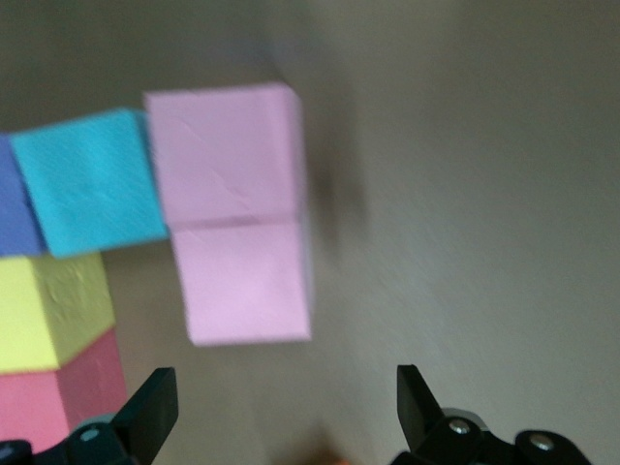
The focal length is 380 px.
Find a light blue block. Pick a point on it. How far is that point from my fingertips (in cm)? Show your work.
Where the fingertips would meet: pixel (287, 370), depth ≈ 16.4 cm
Light blue block: pixel (87, 171), depth ≈ 17.0 cm
Ahead = object depth - fingertip depth = 17.0 - 16.4 = 0.6 cm
Right of the fingertips ≈ -9.2 cm
Down from the fingertips ≈ -8.8 cm
Distance = √(ahead² + right² + down²) = √(0.6² + (-9.2)² + (-8.8)²) = 12.7 cm
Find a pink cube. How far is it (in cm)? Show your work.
Position in the image: (244, 281)
Opposite edges: (183, 289), (307, 280)
Size in the image = √((307 - 183)² + (289 - 280)²) = 124 px
Physical size ≈ 6.0 cm
Distance from the camera = focal length · physical size / size in the image = 380 · 6.0 / 124 = 18.4 cm
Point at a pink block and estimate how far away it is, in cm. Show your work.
Position in the image: (229, 144)
Opposite edges: (221, 89), (234, 218)
Size in the image = √((234 - 221)² + (218 - 89)²) = 130 px
Physical size ≈ 5.7 cm
Distance from the camera = focal length · physical size / size in the image = 380 · 5.7 / 130 = 16.7 cm
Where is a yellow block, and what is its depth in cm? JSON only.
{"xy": [54, 299], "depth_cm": 19.7}
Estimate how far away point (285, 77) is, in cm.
21.8
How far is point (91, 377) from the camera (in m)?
0.227
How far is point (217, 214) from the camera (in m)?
0.173
